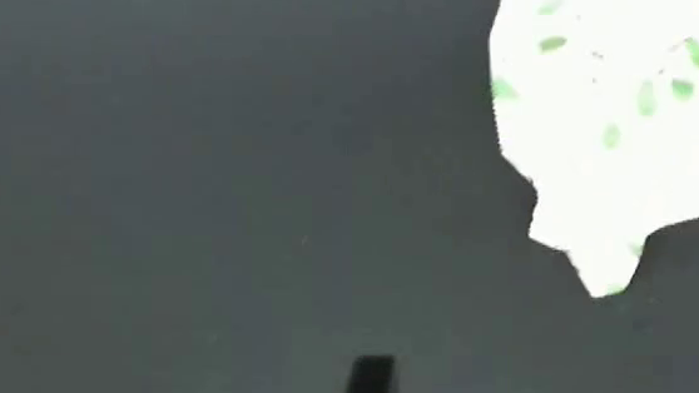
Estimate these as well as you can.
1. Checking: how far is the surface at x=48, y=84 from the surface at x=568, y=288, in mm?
327 mm
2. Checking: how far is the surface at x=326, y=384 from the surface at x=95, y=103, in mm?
226 mm
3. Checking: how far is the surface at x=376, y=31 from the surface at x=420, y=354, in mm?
207 mm
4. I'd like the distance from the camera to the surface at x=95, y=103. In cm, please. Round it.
57 cm
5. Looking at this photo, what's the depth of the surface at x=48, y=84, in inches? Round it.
23 in
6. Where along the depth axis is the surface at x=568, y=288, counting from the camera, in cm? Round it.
53 cm
